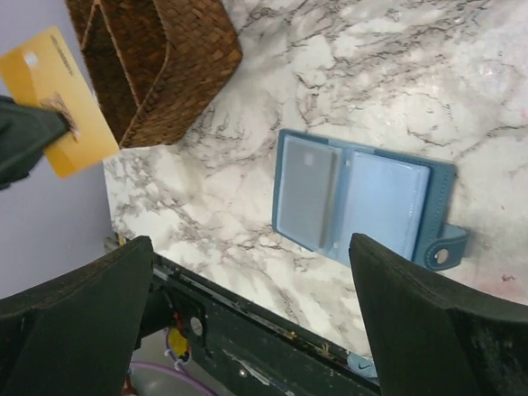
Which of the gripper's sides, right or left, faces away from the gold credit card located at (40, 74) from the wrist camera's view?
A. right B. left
A
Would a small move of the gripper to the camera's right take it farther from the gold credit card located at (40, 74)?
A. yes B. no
A
